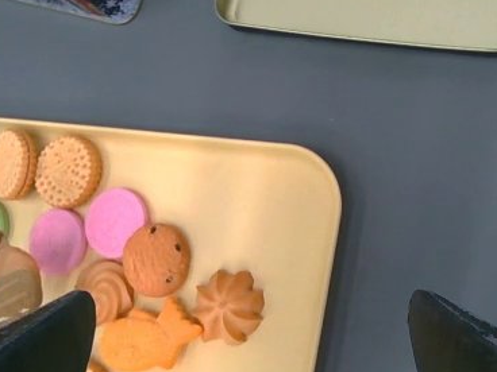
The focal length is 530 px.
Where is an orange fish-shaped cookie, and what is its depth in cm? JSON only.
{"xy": [138, 341], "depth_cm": 30.8}
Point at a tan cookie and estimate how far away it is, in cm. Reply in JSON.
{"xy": [69, 162], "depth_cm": 34.0}
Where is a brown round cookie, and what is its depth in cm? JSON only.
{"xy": [157, 254], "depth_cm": 31.2}
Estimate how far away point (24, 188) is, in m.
0.348
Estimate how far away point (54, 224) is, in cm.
34.5
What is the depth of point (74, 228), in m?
0.339
